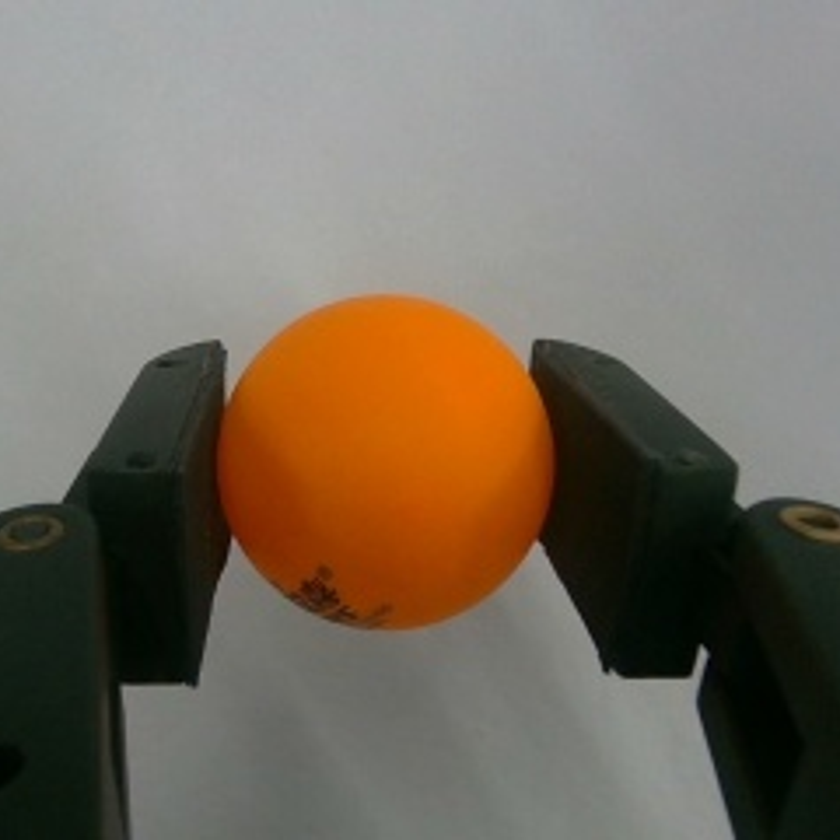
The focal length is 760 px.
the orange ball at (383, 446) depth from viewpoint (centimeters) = 8.6
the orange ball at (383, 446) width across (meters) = 0.040
